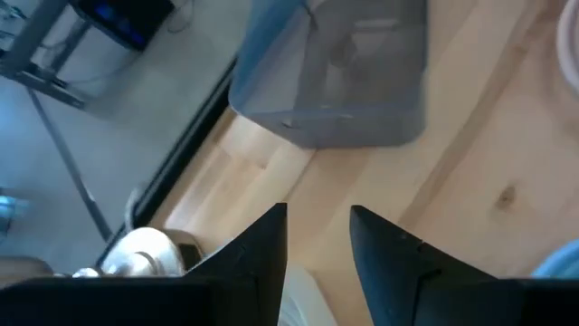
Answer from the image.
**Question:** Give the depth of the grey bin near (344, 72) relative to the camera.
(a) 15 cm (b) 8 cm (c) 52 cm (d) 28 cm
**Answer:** d

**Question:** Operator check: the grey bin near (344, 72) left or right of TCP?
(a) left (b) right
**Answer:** b

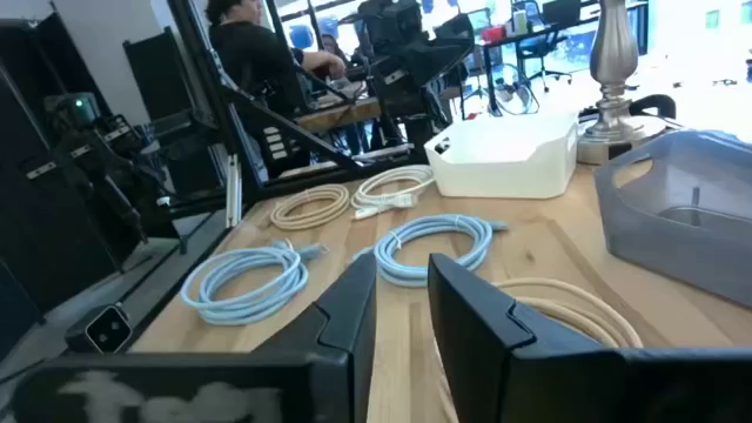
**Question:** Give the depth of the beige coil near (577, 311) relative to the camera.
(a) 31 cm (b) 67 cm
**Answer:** a

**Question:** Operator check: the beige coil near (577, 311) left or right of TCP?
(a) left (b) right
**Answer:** b

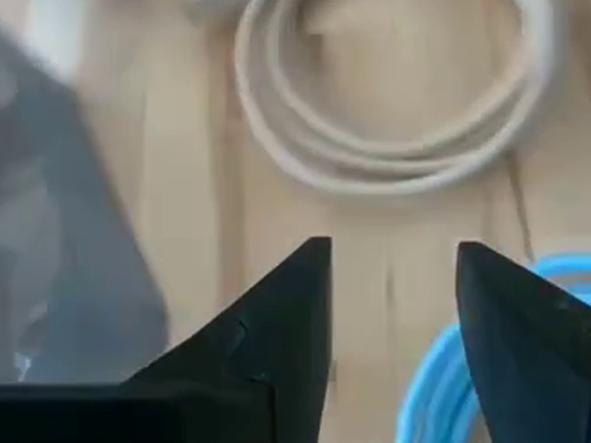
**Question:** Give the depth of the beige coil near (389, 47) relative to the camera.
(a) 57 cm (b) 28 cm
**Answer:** b

